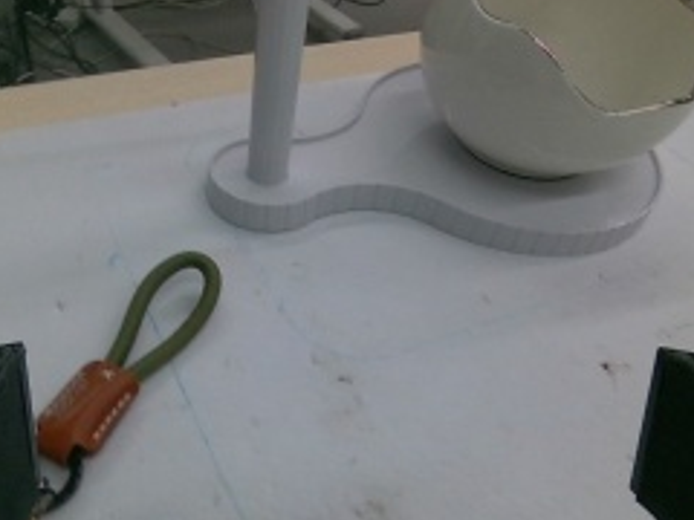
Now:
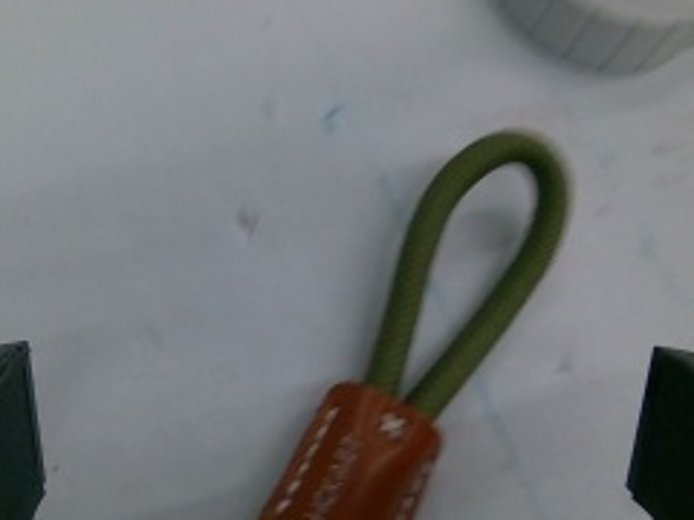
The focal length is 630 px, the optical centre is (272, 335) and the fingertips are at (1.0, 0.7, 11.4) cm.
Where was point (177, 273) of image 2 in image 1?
[20, 329]
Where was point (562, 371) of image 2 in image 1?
[223, 365]
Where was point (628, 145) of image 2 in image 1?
[276, 263]
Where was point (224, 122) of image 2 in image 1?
[55, 264]
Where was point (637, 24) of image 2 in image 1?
[266, 204]
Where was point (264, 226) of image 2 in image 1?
[70, 308]
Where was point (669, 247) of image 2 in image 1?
[293, 306]
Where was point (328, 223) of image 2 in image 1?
[102, 303]
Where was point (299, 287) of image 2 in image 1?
[82, 331]
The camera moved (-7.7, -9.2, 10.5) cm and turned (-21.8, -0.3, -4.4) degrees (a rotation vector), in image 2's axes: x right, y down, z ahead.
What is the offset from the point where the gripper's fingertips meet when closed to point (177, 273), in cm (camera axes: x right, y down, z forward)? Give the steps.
Same point in image 1: (20, 329)
Lens distortion: small
Corrected for the turn = (20, 329) rotated by (21.8, 0.3, 4.4) degrees = (13, 55)
Shift in y = 55 - 273 = -218 px
Pixels from centre = 55 - 335 = -280 px
Depth = (focal length * move down - pixels from centre * move ahead) / shift = (630 * (-9.2) - (-280) * 10.5) / (-218) = (-5796 - (-2940)) / (-218) = -2856 / (-218) = 13.1 cm
Right of the camera = (x - centre x) * depth / focal length = (177 - 272) * 13.1 / 630 = -2.0 cm
Down from the camera = (y - centre y) * depth / focal length = (273 - 335) * 13.1 / 630 = -1.3 cm
From the fingertips = (right, down, depth) - fingertips = (-2.0, -1.3, 13.1) - (1.0, 0.7, 11.4) = (-3.0, -2.0, 1.7) cm
If I closed now, would that point be between the fingertips? no
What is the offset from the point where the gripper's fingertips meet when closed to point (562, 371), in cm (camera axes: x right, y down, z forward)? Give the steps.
Same point in image 1: (223, 365)
Lens distortion: small
Corrected for the turn = (223, 365) rotated by (21.8, 0.3, 4.4) degrees = (231, 113)
Shift in x = 231 - 562 = -331 px
Pixels from centre = 231 - 272 = -41 px
Depth = (focal length * move right - pixels from centre * move ahead) / shift = (630 * (-7.7) - (-41) * 10.5) / (-331) = (-4851 - (-430.5)) / (-331) = -4420.5 / (-331) = 13.4 cm
Right of the camera = (x - centre x) * depth / focal length = (562 - 272) * 13.4 / 630 = 6.2 cm
Down from the camera = (y - centre y) * depth / focal length = (371 - 335) * 13.4 / 630 = 0.8 cm
From the fingertips = (right, down, depth) - fingertips = (6.2, 0.8, 13.4) - (1.0, 0.7, 11.4) = (5.2, 0.1, 2.0) cm
If I closed now, would that point be between the fingertips? no
